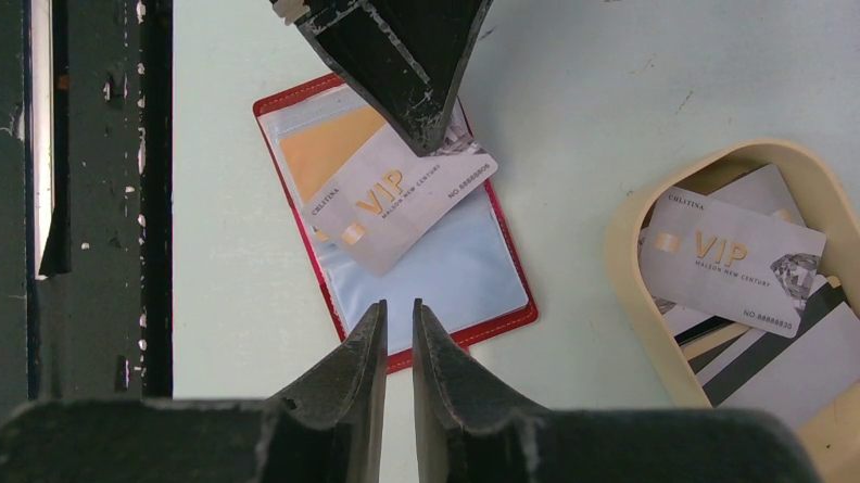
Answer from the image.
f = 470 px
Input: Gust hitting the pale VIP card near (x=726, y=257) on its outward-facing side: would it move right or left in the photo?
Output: left
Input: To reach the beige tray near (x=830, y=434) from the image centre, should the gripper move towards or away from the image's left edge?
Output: away from
